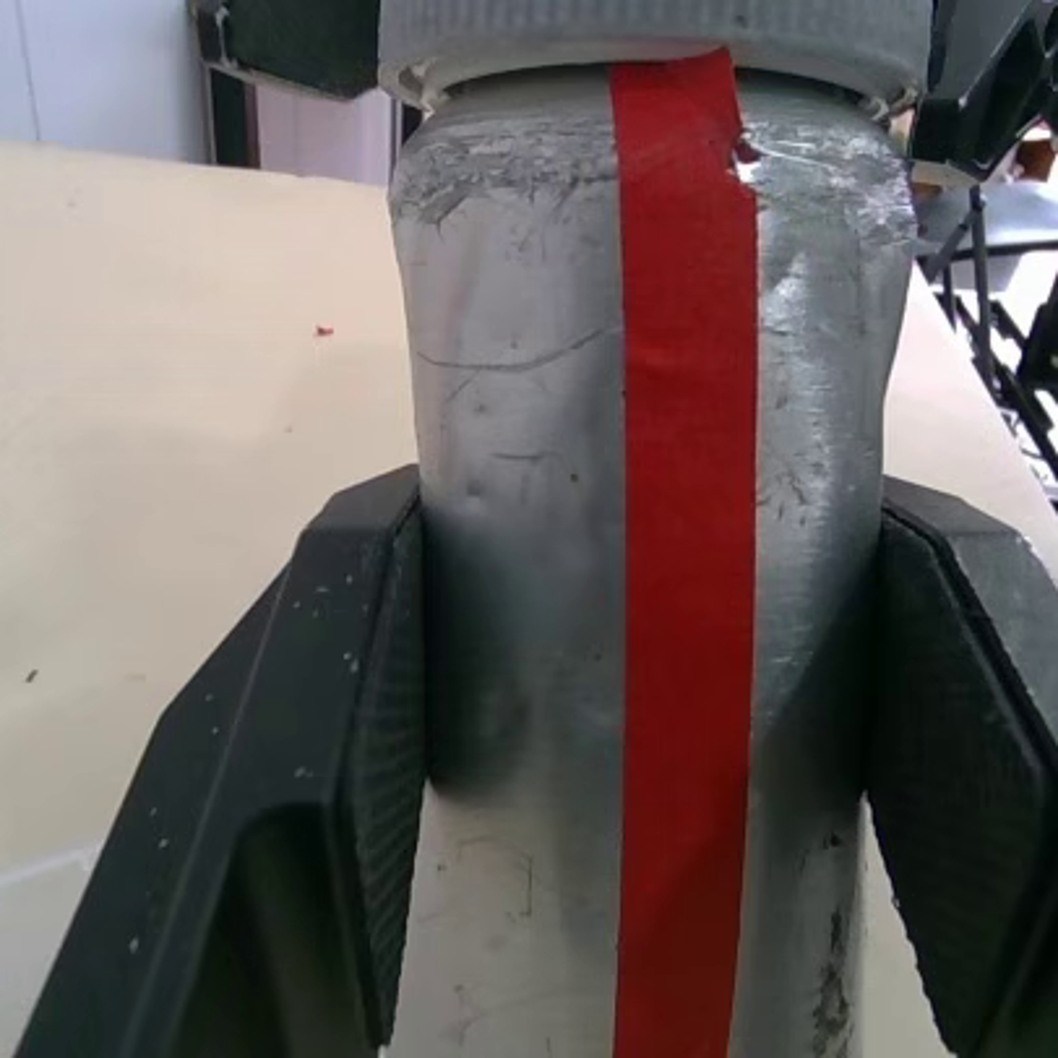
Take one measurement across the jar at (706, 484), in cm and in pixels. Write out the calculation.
Real size ≈ 3.7 cm
Edge pixels: (420, 484), (882, 484)
Apparent size = 882 − 420 = 462 px
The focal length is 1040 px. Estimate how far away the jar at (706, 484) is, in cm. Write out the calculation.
Depth = focal length × real size ÷ apparent size = 1040 × 3.7 ÷ 462 = 8.3 cm
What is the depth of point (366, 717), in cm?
6.4
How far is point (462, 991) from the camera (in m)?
0.084
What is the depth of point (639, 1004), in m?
0.078
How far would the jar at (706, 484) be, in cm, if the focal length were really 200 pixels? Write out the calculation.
Depth = focal length × real size ÷ apparent size = 200 × 3.7 ÷ 462 = 1.6 cm
